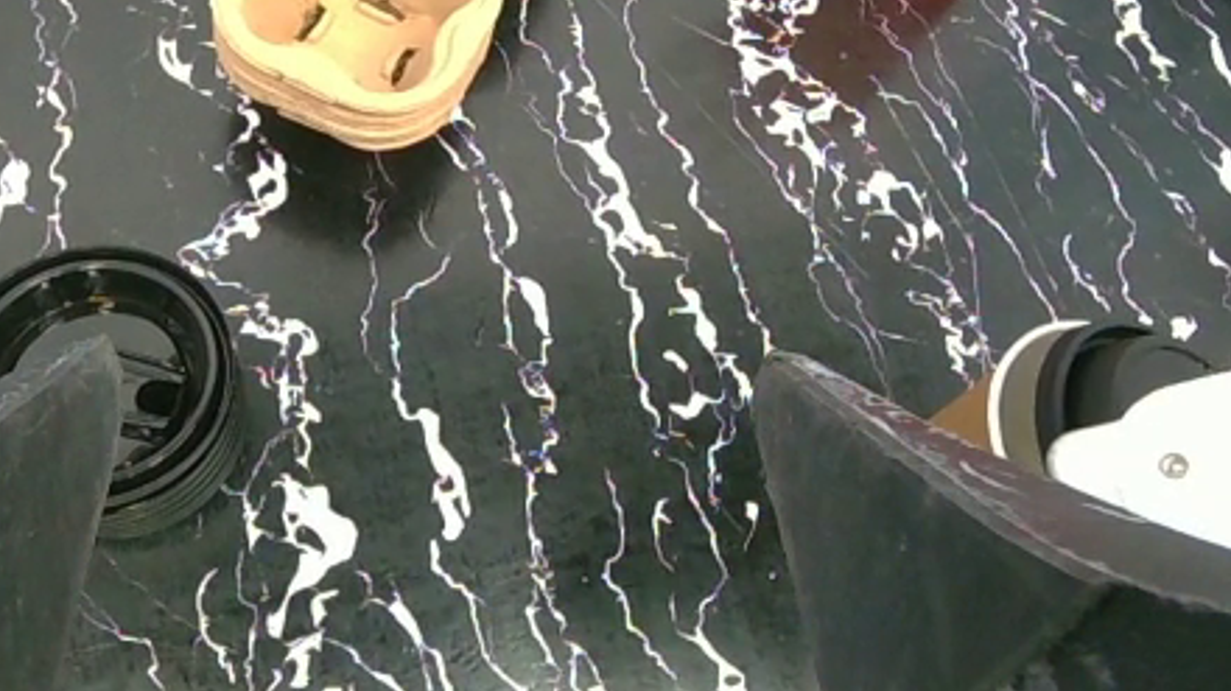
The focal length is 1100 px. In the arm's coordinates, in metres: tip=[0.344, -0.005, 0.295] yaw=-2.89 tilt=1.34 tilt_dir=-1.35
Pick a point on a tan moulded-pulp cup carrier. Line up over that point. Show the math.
Tan moulded-pulp cup carrier: pixel (356, 1)
Spot straight below the gripper: (356, 638)
Offset right in the picture ≈ -0.015 m
Offset up in the picture ≈ 0.262 m
Picture right, in the arm's axes = (cos(yaw), sin(yaw)) = (cos(-2.89), sin(-2.89)) = (-0.969, -0.249)
Picture up, in the arm's axes = (-sin(yaw), cos(yaw)) = (0.249, -0.969)
Move = offset right × picture right + offset up × picture up = -0.015 × (-0.969, -0.249) + 0.262 × (0.249, -0.969) = (0.080, -0.250) m
Goal = tip + move = (0.344, -0.005) + (0.080, -0.250) = (0.424, -0.255) m
Distance to move = √(0.080² + (-0.250)²) = 0.262 m
Lined up already (within 0.02 m)? 0.262 ≥ 0.02, so no
